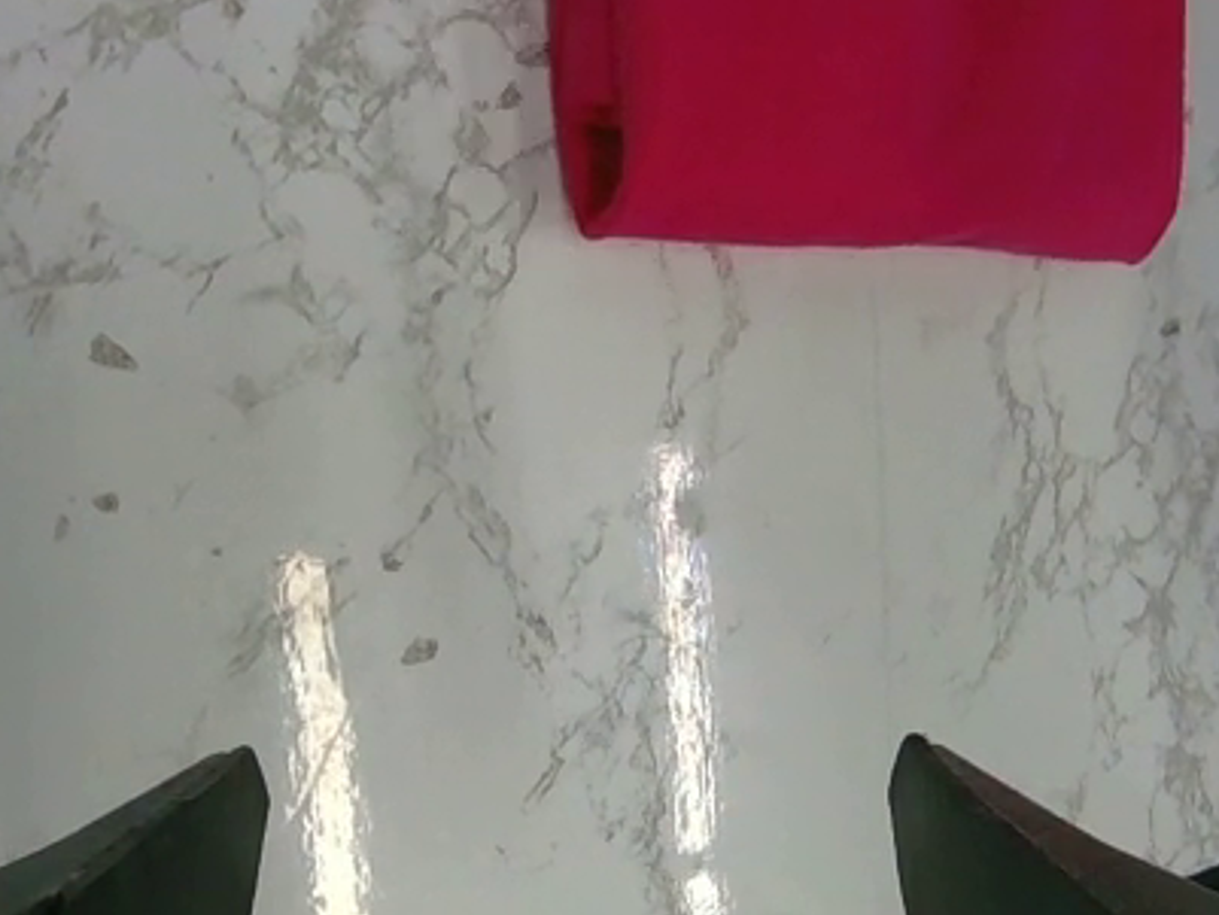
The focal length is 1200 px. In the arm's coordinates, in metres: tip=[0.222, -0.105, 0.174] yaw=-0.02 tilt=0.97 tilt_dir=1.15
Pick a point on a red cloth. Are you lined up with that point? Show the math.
Red cloth: at (816, 68)
Where the gripper would land if lowered straight down: (245, 693)
Gap right in the image ~ 0.149 m
Gap up in the image ~ 0.170 m
Image right, in the arm's axes = (cos(yaw), sin(yaw)) = (cos(-0.02), sin(-0.02)) = (1.000, -0.020)
Image up, in the arm's axes = (-sin(yaw), cos(yaw)) = (0.020, 1.000)
Move = gap right * image right + gap up * image up = 0.149 * (1.000, -0.020) + 0.170 * (0.020, 1.000) = (0.152, 0.167) m
Target = tip + move = (0.222, -0.105) + (0.152, 0.167) = (0.374, 0.062) m
Distance to move = sqrt(0.152**2 + 0.167**2) = 0.226 m
Lined up (within 0.02 m)? 0.226 >= 0.02, so no
